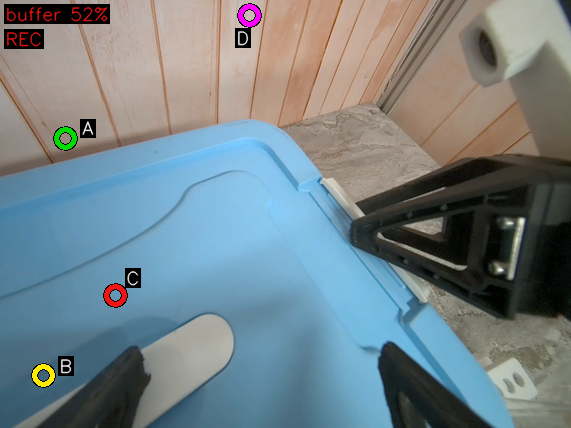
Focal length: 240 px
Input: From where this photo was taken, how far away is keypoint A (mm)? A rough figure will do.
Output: About 258 mm.
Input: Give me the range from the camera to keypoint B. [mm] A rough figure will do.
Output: The camera is 80 mm from keypoint B.
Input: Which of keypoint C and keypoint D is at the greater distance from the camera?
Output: I think keypoint D.
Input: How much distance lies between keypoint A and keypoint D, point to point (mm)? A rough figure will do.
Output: Around 263 mm.
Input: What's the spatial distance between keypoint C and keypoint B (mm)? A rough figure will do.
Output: approx 34 mm
